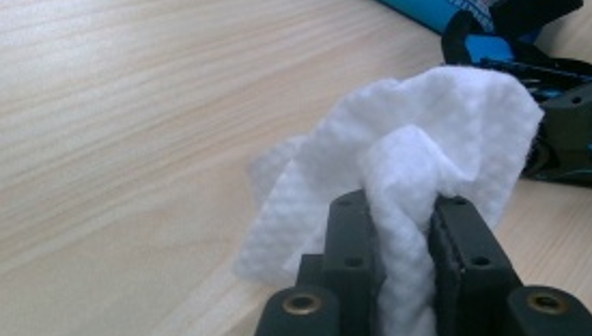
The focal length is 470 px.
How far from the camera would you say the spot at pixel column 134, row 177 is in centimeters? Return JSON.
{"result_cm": 15.7}
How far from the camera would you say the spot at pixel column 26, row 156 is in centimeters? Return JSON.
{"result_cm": 15.5}
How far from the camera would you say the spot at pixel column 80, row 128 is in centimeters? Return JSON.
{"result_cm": 16.6}
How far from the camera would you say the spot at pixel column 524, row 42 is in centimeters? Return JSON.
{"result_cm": 20.5}
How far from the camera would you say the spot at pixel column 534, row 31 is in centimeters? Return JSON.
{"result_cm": 22.5}
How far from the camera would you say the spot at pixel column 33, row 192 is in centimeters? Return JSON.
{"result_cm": 14.7}
